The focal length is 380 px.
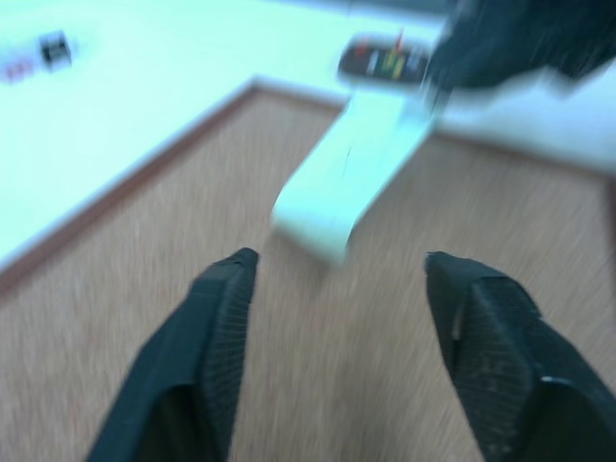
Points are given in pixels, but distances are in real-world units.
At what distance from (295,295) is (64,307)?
0.11 metres

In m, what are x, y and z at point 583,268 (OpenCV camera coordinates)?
(0.153, 0.020, 0.208)

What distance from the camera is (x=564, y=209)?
0.810 feet

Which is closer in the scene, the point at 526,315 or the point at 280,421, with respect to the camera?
the point at 526,315

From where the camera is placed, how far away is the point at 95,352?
16.4cm

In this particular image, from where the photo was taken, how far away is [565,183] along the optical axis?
269 millimetres

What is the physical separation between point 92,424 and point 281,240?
0.12 m

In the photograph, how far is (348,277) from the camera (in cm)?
19.8

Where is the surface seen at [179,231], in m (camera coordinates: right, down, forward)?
(-0.074, -0.001, 0.219)

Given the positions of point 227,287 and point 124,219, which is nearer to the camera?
point 227,287

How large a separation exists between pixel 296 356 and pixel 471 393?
10.1cm

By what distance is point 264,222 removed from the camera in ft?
0.74

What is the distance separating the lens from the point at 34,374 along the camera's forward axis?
0.510 feet

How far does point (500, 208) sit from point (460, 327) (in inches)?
7.67

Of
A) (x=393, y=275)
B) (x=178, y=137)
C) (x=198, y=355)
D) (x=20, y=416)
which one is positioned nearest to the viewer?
(x=198, y=355)

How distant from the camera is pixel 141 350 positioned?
0.211 feet

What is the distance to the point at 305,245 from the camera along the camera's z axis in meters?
0.21

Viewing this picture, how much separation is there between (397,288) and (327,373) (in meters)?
0.06

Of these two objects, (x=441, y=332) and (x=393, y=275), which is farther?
(x=393, y=275)

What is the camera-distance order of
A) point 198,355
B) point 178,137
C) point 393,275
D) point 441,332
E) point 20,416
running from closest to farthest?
point 198,355, point 441,332, point 20,416, point 393,275, point 178,137

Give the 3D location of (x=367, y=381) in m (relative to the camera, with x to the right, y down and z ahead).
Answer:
(0.025, 0.063, 0.159)

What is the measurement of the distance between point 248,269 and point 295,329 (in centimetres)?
8.8

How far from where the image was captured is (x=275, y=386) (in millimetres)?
156
